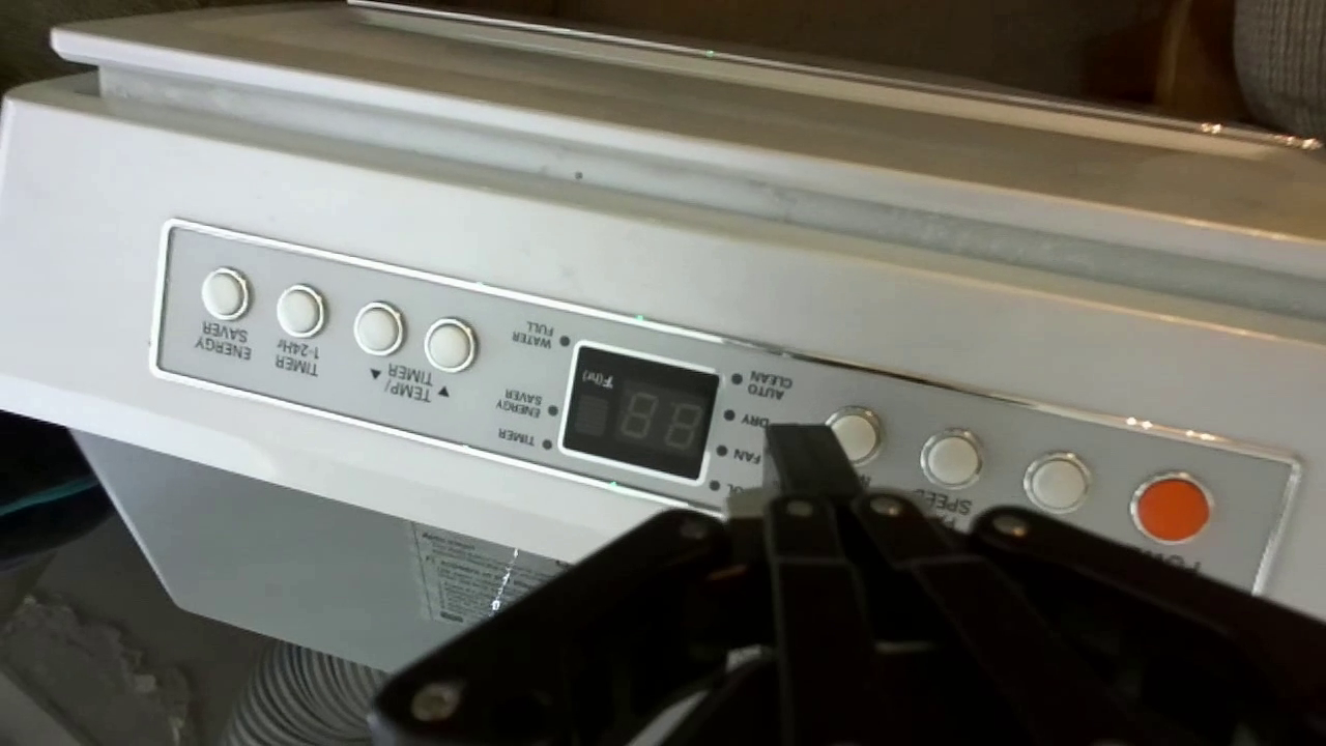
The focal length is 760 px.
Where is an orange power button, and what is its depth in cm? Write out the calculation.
Pixel: (1170, 507)
Edge pixels: (1158, 480), (1187, 539)
Apparent size = sqrt((1187 - 1158)**2 + (539 - 480)**2) = 66 px
Physical size ~ 1.6 cm
Distance = focal length * physical size / apparent size = 760 * 1.6 / 66 = 18.4 cm
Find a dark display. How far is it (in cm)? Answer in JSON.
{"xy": [641, 412], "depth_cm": 21.0}
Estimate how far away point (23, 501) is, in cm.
34.0
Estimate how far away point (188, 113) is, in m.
0.240
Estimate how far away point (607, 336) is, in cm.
20.9
